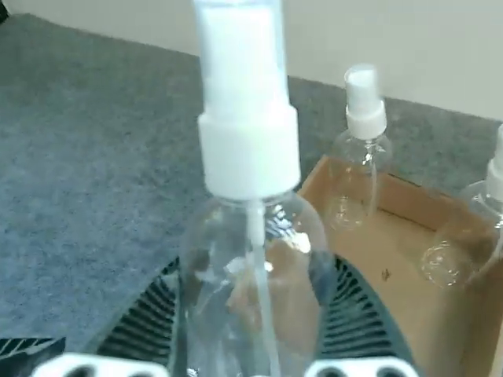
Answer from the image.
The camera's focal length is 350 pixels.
In terms of distance to the camera, which is greater: the box or the white pump cap at (365, 111)?
Answer: the box
Measure the width of the white pump cap at (365, 111) from the image. (in inches)
Answer: 0.7 in
From where this photo was taken, how far away is the bottle at (257, 263)? (in inches)
Answer: 3.6 in
Estimate the actual length of the white pump cap at (365, 111). (in inches)
Answer: 1.7 in
